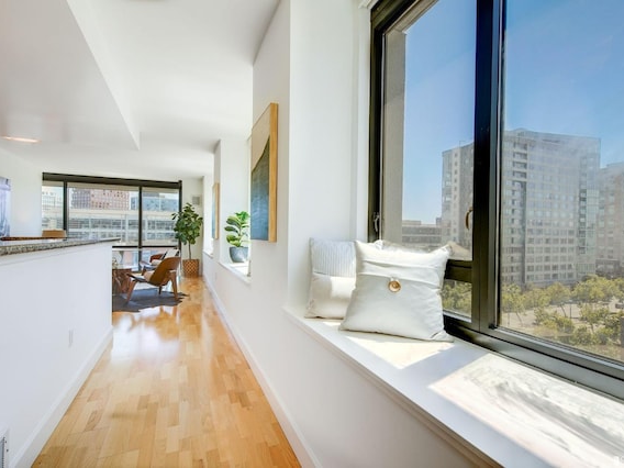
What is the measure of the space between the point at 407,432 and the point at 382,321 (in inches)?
20.7

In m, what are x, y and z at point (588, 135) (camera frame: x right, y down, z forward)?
(0.84, -0.30, 0.99)

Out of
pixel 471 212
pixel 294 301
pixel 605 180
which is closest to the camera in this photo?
pixel 605 180

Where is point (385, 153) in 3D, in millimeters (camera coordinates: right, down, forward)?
(439, -483, 2004)

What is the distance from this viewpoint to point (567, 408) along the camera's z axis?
2.76 ft

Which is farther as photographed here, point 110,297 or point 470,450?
point 110,297

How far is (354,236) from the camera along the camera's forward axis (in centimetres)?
206

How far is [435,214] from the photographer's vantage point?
5.25 feet

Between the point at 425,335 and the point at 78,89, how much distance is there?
325cm

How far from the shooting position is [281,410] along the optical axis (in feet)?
6.52

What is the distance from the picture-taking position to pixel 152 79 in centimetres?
322

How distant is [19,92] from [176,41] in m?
1.61

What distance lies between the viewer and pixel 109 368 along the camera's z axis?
9.22ft

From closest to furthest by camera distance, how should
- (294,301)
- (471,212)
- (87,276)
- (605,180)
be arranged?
(605,180)
(471,212)
(294,301)
(87,276)

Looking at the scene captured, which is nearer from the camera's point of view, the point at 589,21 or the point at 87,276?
the point at 589,21

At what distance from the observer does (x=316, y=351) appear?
155cm

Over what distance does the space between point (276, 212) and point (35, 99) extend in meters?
2.73

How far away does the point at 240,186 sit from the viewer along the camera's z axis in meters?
5.13

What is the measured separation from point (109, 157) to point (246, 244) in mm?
3533

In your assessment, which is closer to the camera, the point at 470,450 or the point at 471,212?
the point at 470,450

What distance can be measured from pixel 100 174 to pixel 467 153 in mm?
8916

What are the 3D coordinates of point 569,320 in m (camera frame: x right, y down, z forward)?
(0.82, 0.27, 1.05)

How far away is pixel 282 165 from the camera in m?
2.11
